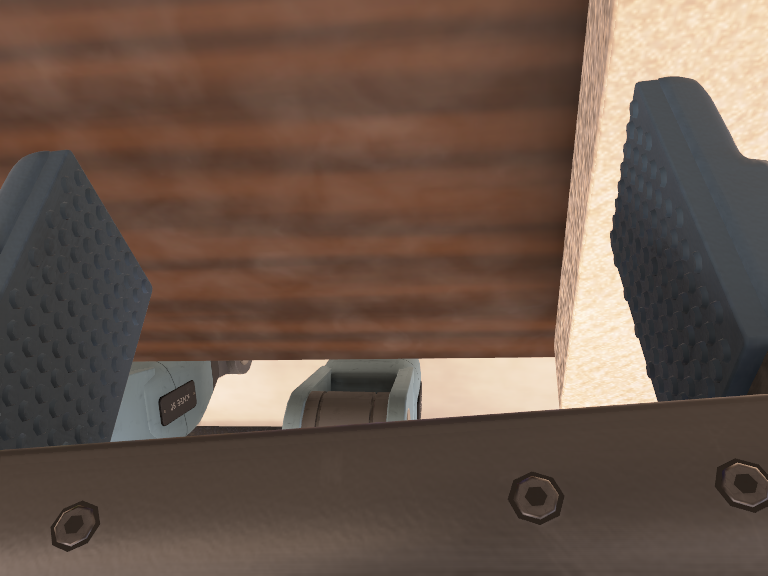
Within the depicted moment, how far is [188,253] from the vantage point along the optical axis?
0.453 metres

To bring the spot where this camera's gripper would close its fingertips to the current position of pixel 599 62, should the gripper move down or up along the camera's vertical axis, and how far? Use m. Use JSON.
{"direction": "up", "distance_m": 0.061}

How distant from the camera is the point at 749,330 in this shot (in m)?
0.078

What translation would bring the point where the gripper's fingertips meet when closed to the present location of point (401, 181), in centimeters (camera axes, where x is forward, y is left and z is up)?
(25.6, -1.4, 4.2)

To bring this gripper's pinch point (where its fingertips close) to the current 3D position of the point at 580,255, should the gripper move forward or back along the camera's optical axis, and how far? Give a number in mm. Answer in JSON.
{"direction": "forward", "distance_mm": 175}

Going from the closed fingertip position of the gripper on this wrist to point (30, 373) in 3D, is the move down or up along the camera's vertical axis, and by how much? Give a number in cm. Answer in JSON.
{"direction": "down", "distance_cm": 2.9}

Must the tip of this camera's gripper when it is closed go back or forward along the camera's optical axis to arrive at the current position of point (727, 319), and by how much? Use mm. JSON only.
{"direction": "back", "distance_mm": 48}

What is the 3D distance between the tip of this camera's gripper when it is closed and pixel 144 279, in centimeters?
5.0

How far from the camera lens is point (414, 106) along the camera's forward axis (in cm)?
34.4

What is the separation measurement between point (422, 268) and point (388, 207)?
60 mm

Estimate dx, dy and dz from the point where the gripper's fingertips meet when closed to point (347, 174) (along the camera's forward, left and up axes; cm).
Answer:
(25.5, 1.6, 4.6)

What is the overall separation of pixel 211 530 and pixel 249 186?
13.75 inches

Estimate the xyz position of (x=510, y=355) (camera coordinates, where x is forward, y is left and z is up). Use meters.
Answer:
(0.527, -0.096, -0.051)

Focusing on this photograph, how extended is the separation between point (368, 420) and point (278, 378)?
87.2 cm

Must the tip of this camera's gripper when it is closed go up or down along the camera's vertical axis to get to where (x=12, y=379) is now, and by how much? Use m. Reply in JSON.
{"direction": "down", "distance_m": 0.030}

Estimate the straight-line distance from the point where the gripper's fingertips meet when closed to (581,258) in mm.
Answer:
198

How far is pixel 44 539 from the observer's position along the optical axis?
66 millimetres

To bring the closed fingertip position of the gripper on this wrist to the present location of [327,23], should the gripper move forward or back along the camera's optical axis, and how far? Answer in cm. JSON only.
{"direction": "forward", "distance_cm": 18.0}

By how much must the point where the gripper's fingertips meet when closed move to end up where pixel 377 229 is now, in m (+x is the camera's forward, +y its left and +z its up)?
(0.290, -0.001, 0.019)

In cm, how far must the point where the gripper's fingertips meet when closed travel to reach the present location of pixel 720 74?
15.7
